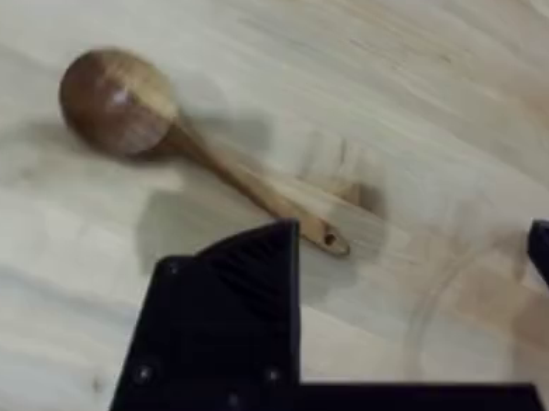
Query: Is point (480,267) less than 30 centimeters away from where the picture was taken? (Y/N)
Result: N
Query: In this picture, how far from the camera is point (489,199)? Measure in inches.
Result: about 17.8 inches
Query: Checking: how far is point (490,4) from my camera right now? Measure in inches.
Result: about 17.6 inches
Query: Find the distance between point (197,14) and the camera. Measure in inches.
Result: about 15.2 inches
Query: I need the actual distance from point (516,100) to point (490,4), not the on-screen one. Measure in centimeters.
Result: about 8.8 centimeters
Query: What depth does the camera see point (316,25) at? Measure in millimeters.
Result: about 408 millimeters
